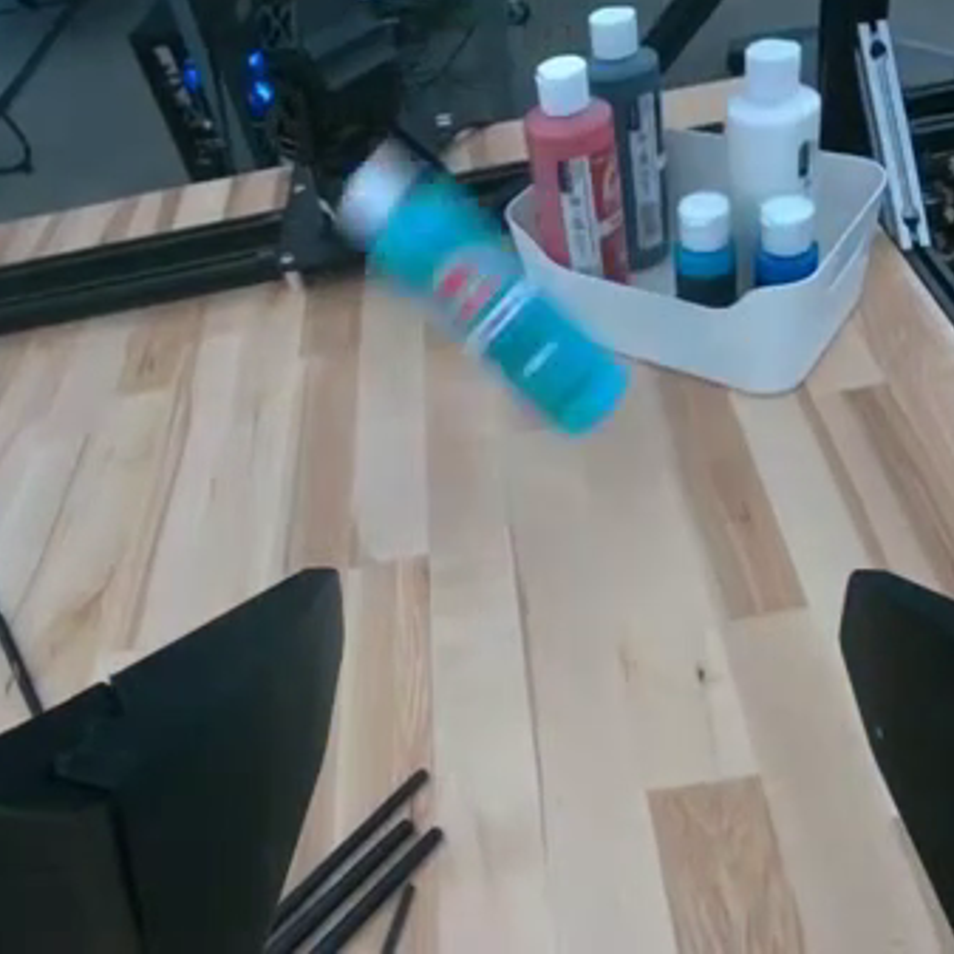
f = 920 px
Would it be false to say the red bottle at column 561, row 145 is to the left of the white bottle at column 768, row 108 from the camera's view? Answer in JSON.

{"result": "no"}

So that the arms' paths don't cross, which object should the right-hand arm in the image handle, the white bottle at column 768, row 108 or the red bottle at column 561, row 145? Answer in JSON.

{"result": "the white bottle"}

